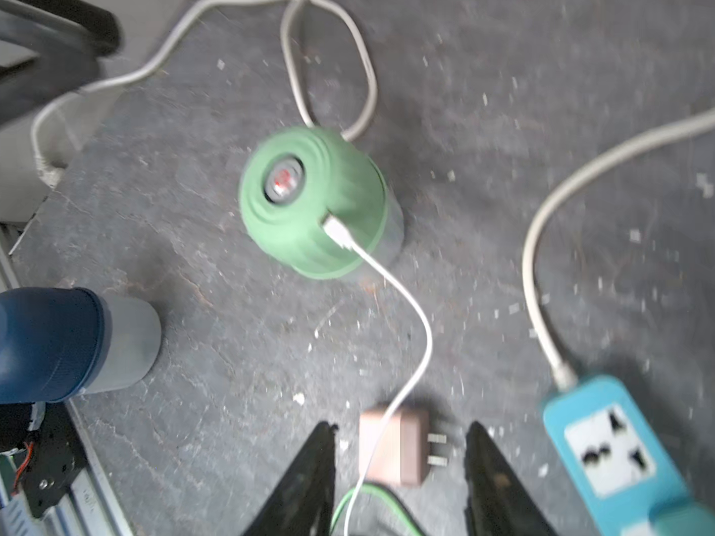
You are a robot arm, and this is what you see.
Would telling the robot to swing its gripper rightward in the camera frame send it away from it or toward it, with respect to the teal power strip seen at x=624, y=473?
Toward it
To tow the mint green grinder seen at x=307, y=176 farther from the teal power strip seen at x=624, y=473, which way should the robot drag it, left or right?
Left
